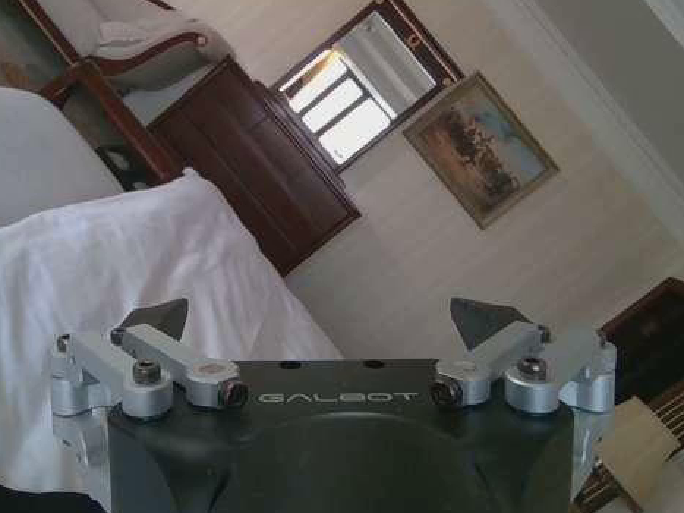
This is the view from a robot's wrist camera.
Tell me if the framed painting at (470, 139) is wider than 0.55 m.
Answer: Yes.
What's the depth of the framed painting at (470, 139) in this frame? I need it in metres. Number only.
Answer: 3.65
